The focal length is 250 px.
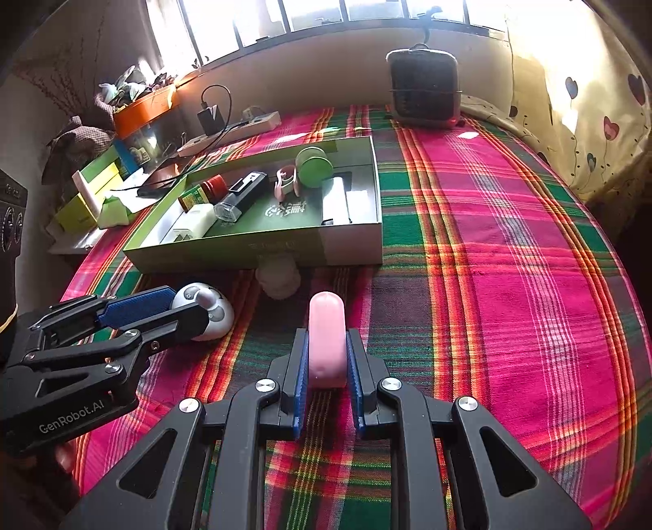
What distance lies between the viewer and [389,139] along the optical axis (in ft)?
0.996

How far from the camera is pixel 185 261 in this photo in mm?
186

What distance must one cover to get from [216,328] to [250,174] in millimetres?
178

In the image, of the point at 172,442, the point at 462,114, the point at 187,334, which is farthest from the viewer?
the point at 462,114

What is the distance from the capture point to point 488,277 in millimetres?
140

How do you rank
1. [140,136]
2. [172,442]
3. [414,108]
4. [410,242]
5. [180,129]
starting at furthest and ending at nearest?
[180,129]
[140,136]
[414,108]
[410,242]
[172,442]

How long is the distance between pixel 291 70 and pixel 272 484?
69.7 cm

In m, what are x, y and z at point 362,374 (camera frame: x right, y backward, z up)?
(0.014, -0.084, -0.036)

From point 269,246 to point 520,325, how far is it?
0.168 m

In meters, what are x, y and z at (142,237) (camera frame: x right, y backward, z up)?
(-0.194, -0.213, 0.038)

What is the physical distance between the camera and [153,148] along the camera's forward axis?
1.679ft

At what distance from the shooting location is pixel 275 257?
166 millimetres

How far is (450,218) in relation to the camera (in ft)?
0.594

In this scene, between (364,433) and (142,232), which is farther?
(142,232)

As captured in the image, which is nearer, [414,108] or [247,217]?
[247,217]

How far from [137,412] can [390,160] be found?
1.110 ft

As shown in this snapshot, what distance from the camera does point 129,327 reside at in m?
0.091

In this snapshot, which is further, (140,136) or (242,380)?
(140,136)

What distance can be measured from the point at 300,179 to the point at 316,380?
186 mm

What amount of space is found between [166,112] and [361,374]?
0.791 m

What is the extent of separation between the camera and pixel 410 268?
158 mm

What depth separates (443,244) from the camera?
6.49 inches

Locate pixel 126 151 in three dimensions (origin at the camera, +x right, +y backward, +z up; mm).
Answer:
(-571, -488, 354)
